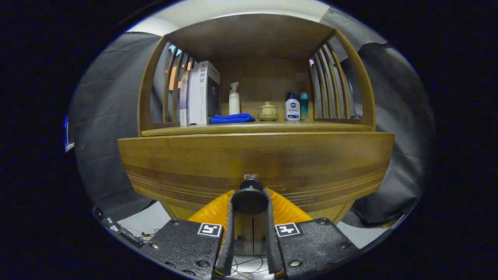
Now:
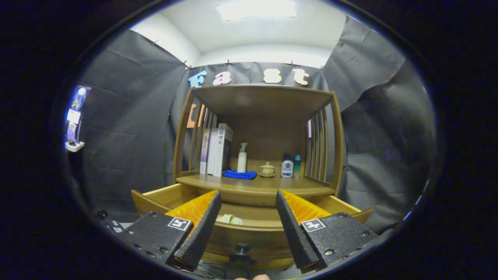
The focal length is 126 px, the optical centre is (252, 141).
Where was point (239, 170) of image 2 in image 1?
[231, 114]
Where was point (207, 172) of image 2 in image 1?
[189, 122]
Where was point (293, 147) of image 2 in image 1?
[295, 87]
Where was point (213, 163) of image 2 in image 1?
[195, 108]
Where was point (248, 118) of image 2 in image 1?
[236, 59]
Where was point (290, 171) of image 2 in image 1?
[297, 112]
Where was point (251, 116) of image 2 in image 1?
[240, 55]
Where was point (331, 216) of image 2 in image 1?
on the gripper
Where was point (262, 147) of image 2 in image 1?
[257, 87]
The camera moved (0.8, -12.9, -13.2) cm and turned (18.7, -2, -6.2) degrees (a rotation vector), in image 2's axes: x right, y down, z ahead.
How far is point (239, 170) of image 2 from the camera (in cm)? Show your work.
Match in image 1: (231, 114)
Lens distortion: too large to triangulate
Estimated depth ≈ 63.4 cm
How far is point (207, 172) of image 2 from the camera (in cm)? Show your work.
Match in image 1: (189, 122)
Lens distortion: too large to triangulate
Estimated depth ≈ 53.4 cm
